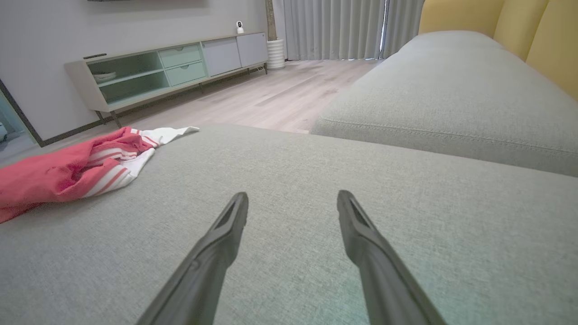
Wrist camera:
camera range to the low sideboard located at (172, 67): 191.5 centimeters
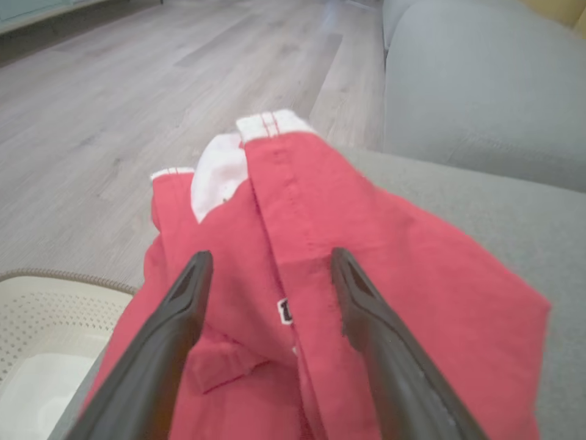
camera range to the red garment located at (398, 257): 10.6 centimeters
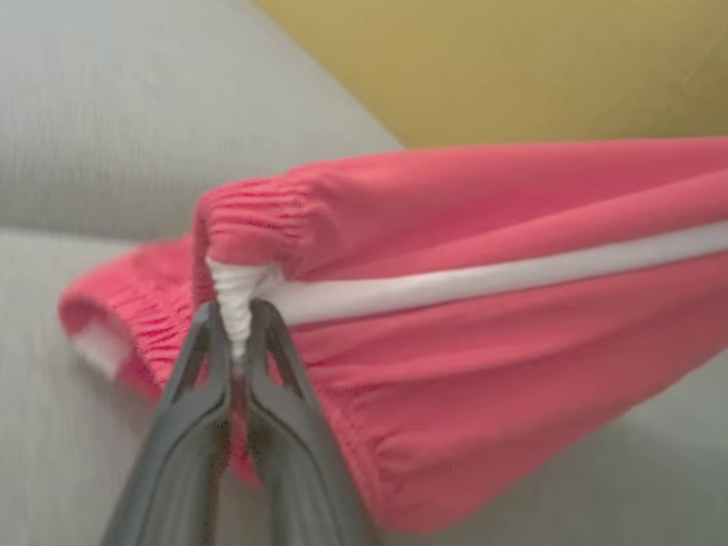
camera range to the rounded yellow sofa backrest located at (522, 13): 64.1 centimeters
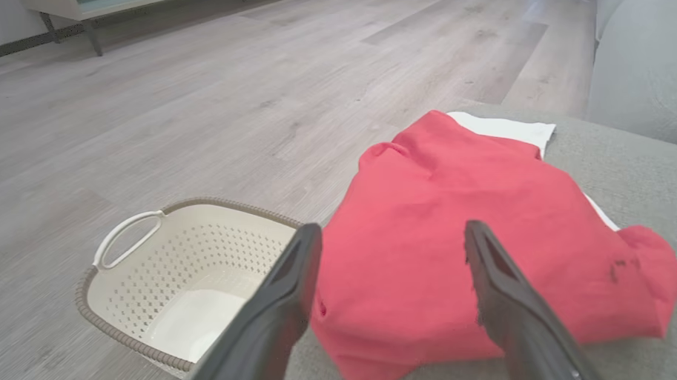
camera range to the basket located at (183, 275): 64.7 centimeters
